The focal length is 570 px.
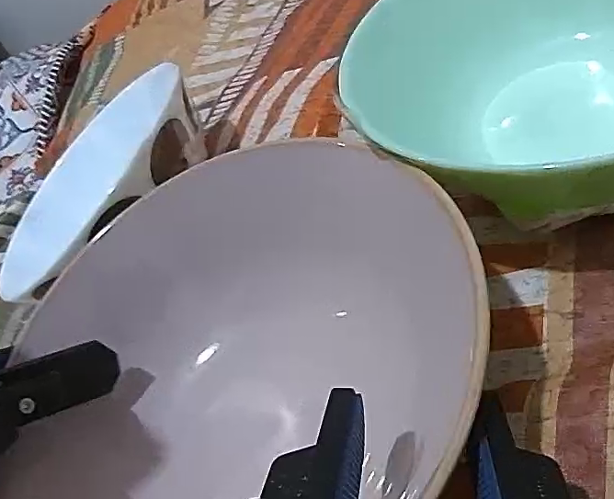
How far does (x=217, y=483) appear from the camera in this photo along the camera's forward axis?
0.16 m

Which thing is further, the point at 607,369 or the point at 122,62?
the point at 122,62

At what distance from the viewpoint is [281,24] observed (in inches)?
15.18

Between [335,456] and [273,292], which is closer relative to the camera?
[335,456]

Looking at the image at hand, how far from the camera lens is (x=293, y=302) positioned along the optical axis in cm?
17.9

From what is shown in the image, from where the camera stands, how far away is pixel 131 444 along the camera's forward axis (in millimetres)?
174

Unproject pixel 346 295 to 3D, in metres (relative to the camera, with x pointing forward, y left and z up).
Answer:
(0.165, -0.012, -0.013)

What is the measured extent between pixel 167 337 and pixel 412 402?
0.10 meters

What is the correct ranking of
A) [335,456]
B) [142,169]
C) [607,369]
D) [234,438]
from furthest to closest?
1. [142,169]
2. [234,438]
3. [607,369]
4. [335,456]

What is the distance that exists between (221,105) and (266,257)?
18.6 centimetres

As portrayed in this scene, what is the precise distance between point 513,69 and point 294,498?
18.0 centimetres

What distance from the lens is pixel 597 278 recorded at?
13.7 centimetres

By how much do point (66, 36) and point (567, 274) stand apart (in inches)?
66.28

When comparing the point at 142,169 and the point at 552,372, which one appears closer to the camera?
the point at 552,372

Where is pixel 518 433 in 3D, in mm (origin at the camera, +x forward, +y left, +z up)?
(123, -49, -44)

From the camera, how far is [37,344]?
0.18 meters

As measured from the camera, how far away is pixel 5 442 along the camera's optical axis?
0.13m

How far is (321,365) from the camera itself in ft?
0.55

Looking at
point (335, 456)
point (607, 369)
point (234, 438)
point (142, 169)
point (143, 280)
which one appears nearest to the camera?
point (335, 456)

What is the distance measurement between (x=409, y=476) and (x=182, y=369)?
0.321 feet

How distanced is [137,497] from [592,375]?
0.450ft

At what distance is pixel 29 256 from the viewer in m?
0.29

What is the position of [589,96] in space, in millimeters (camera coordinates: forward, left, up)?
(179, -99, 56)
